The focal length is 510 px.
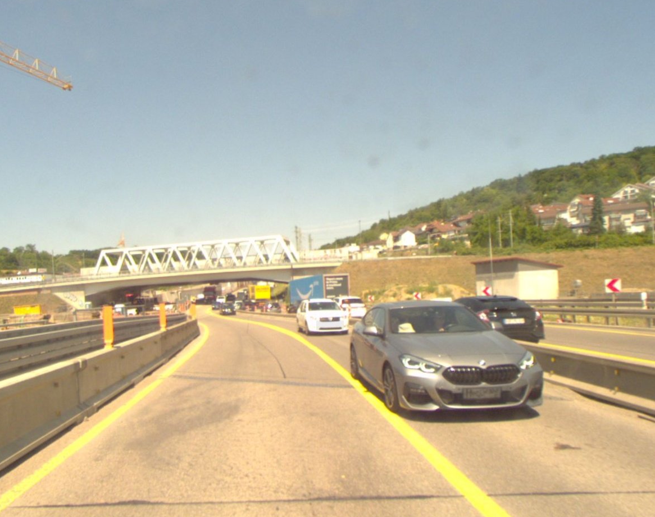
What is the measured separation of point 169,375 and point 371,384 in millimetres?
5280

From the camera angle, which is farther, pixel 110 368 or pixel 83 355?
pixel 83 355

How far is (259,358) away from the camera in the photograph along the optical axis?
45.2ft

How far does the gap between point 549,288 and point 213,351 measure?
42.6 m

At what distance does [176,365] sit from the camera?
41.3 feet

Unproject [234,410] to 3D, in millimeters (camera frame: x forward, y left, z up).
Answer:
(7367, 1435, -2268)

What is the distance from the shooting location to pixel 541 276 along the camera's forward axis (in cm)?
5098

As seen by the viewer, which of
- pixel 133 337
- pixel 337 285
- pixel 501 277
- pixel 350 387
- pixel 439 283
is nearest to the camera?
pixel 350 387

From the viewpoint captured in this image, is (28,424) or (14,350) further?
(14,350)

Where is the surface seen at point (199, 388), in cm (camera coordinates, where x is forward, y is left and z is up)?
(923, 248, -245)

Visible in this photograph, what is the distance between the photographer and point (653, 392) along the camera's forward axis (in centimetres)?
630

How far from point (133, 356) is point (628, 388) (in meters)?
7.94

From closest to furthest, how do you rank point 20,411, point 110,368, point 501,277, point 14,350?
1. point 20,411
2. point 14,350
3. point 110,368
4. point 501,277

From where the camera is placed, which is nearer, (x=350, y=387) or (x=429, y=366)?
(x=429, y=366)

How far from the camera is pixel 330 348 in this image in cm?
1665

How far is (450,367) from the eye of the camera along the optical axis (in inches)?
278

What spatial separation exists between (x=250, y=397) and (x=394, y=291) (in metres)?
69.1

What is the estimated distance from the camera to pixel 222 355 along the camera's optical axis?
49.3 feet

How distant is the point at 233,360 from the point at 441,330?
615 centimetres

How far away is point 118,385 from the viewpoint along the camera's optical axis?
27.1 ft

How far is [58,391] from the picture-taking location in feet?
18.9

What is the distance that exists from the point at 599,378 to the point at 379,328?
3.47m

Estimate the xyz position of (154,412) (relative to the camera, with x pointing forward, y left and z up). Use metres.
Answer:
(7.26, 2.65, -2.32)
